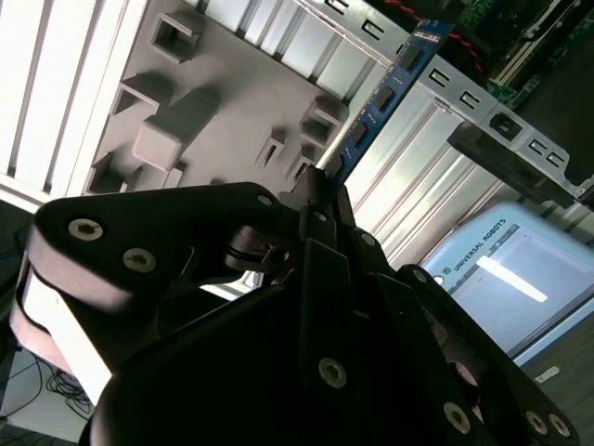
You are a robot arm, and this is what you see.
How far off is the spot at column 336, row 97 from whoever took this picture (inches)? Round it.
Close to 14 inches.
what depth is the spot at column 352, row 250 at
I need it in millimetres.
121 millimetres.
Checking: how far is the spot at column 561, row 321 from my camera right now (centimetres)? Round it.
I'd say 49 centimetres.
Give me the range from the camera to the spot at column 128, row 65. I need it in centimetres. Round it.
The spot at column 128, row 65 sits about 35 centimetres away.
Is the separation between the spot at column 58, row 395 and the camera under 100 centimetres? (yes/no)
no
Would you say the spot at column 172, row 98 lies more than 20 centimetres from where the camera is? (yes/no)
yes
